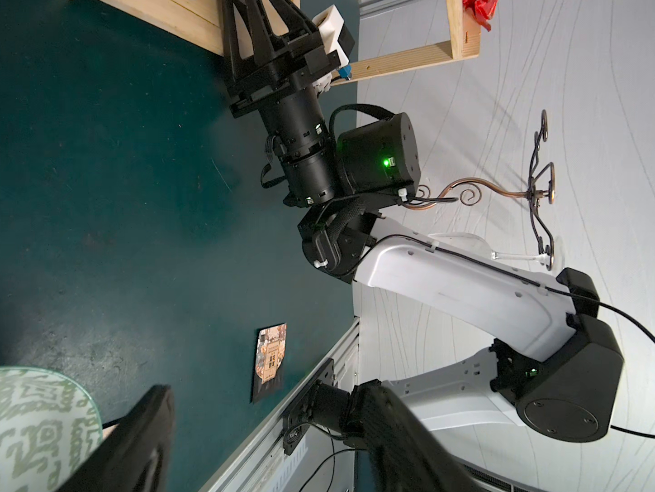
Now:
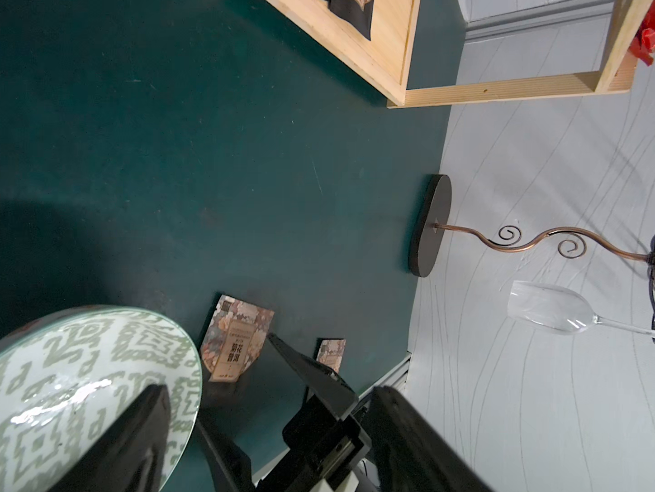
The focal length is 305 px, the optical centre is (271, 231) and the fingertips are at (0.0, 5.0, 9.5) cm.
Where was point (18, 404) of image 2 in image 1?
out of view
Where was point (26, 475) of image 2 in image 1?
out of view
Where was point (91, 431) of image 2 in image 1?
out of view
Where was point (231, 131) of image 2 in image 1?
[104, 148]
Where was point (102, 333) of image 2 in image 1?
out of view
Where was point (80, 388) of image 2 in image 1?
out of view
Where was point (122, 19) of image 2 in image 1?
out of view
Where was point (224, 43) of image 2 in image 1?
[73, 57]
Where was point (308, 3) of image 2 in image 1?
[165, 3]
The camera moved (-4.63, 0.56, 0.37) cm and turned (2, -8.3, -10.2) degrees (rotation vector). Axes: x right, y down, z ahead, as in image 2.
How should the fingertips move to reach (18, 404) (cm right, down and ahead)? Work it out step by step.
In image 1: out of view, so can't triangulate
Estimated depth ≈ 15.0 cm
Right of the camera ≈ -12.5 cm
Down from the camera ≈ 8.0 cm
From the fingertips = (right, down, depth) - fingertips = (-12.5, 8.0, 15.0) - (0.0, 5.0, 9.5) = (-12.5, 3.0, 5.5) cm
If I closed now, would that point be between the fingertips? no
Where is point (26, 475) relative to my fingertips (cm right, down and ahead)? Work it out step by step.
In image 1: out of view, so can't triangulate
Estimated depth ≈ 15.1 cm
Right of the camera ≈ -12.2 cm
Down from the camera ≈ 11.4 cm
From the fingertips = (right, down, depth) - fingertips = (-12.2, 11.4, 15.1) - (0.0, 5.0, 9.5) = (-12.2, 6.4, 5.6) cm
If I closed now, would that point be between the fingertips? no
